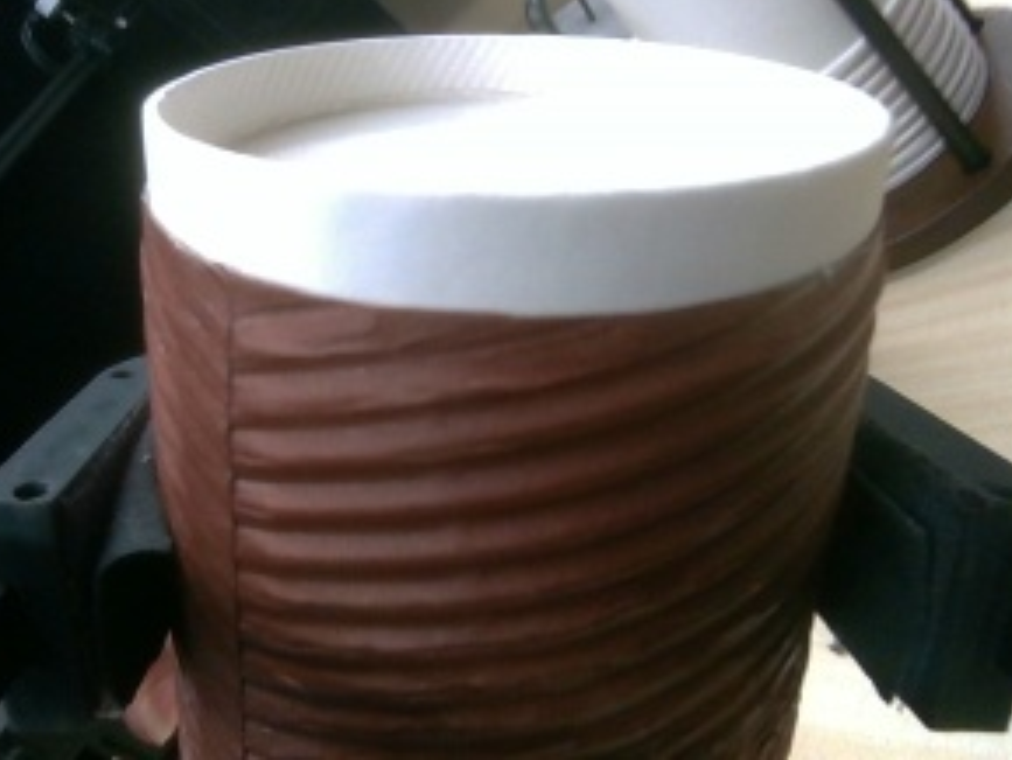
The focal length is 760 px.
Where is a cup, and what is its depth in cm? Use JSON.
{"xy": [513, 243], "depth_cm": 4.8}
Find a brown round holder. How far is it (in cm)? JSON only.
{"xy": [502, 506], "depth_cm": 5.5}
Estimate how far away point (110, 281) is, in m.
1.36
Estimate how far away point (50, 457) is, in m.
0.07
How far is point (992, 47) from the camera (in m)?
0.23
